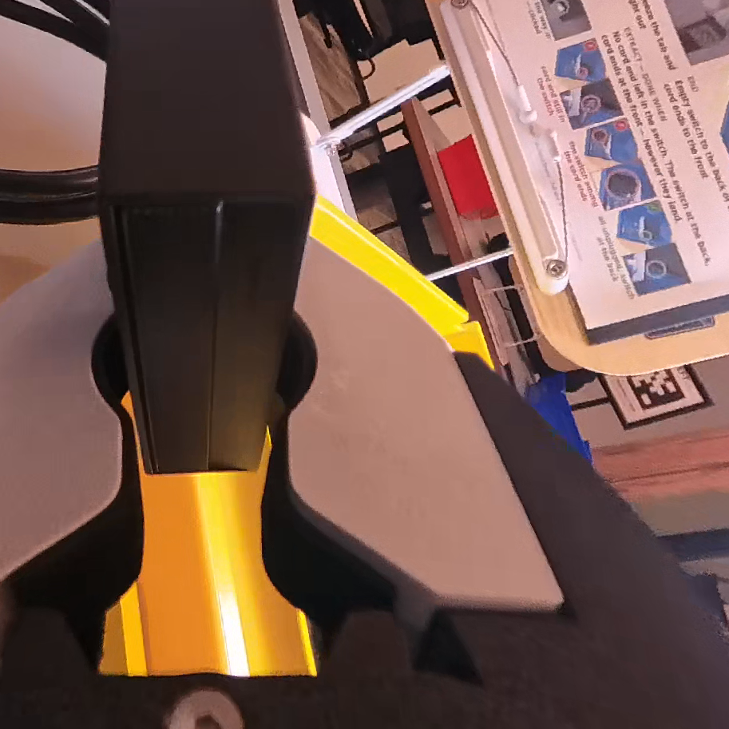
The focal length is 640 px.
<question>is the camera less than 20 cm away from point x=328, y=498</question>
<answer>Yes.</answer>
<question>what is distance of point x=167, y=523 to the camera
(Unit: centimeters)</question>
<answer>Its depth is about 19.0 cm.</answer>
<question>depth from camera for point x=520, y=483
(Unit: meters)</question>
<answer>Around 0.083 m.</answer>
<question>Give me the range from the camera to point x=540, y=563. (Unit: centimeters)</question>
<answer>The camera is 7.5 cm from point x=540, y=563.</answer>
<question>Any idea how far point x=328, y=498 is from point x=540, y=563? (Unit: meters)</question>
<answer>They're about 0.022 m apart.</answer>
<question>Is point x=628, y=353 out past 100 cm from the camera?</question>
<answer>No.</answer>
